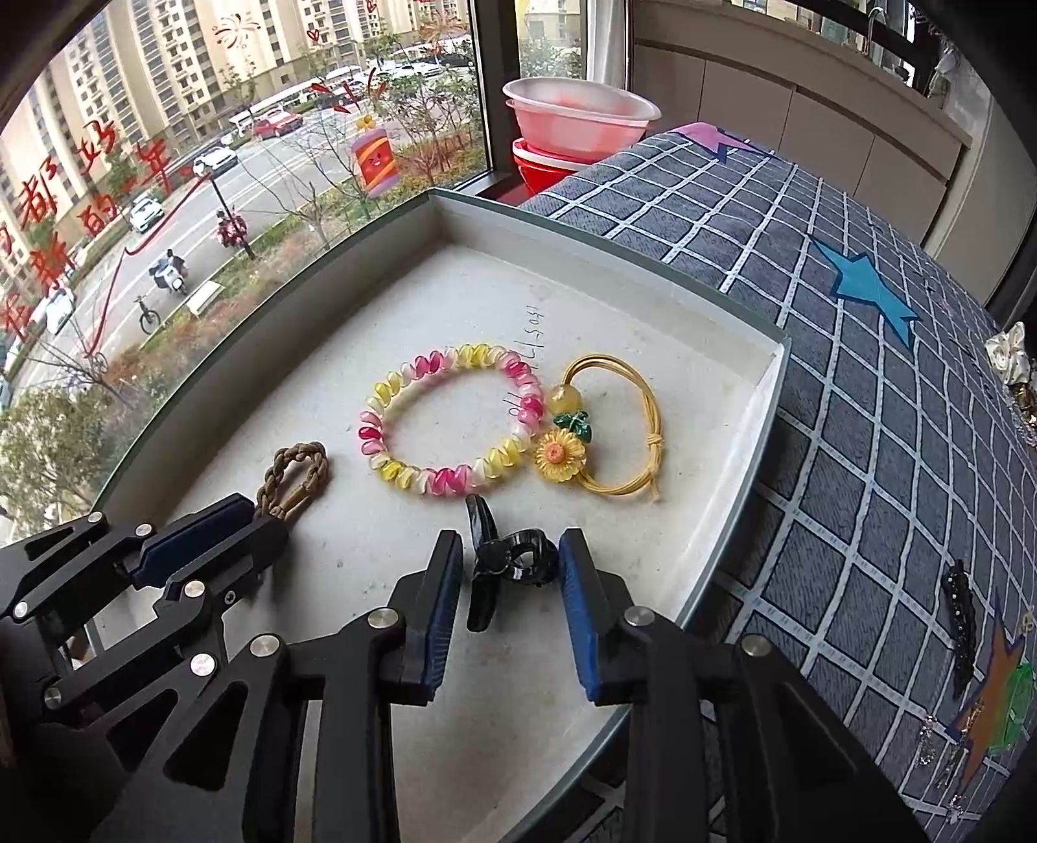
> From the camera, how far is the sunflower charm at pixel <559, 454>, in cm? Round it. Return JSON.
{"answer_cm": 14}
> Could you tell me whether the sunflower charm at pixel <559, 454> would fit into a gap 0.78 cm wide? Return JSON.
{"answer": false}
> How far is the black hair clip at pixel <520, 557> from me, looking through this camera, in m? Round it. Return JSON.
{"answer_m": 0.11}
